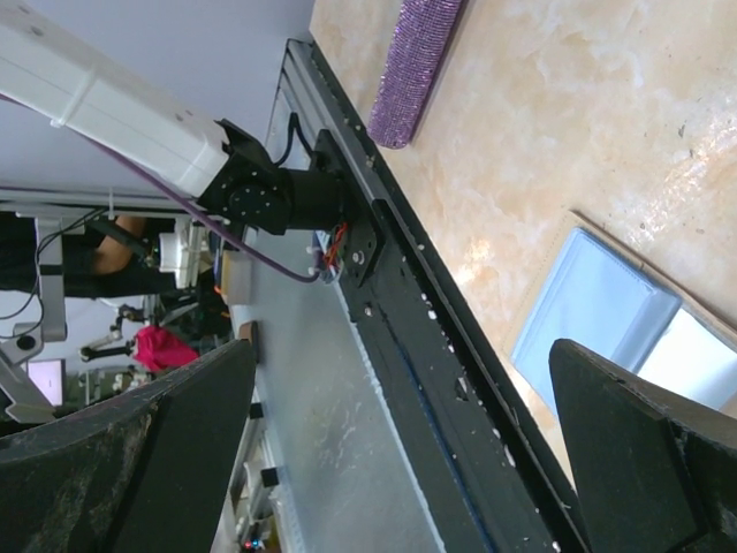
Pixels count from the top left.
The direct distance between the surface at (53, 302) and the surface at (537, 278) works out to 784 mm.
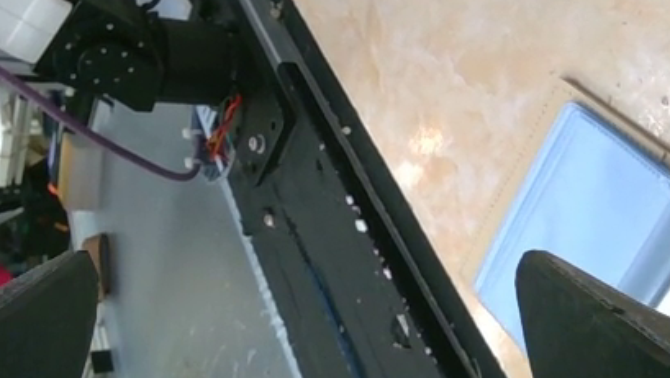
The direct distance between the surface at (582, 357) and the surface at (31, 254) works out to 3287 mm.
